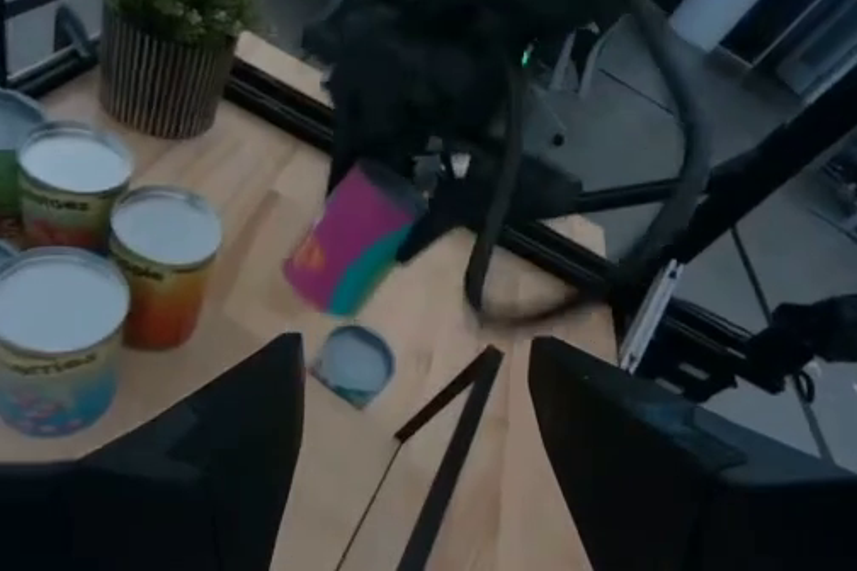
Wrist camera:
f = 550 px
Input: Which side would I find the orange-red can at 164,265 on relative to my fingers, left or right?
[A] right
[B] left
Output: B
Input: Which side would I find the teal-sided can at 58,340 on relative to my fingers, left or right?
[A] right
[B] left
Output: B
Input: Measured only along the gripper's pointing direction, how far away from the fingertips is the orange-red can at 164,265?
[A] 21.0 cm
[B] 14.8 cm
[C] 10.4 cm
Output: A
Input: how far do the fingers have to go forward to get to the teal-sided can at 58,340
[A] 27.9 cm
[B] 14.3 cm
[C] 54.3 cm
Output: B
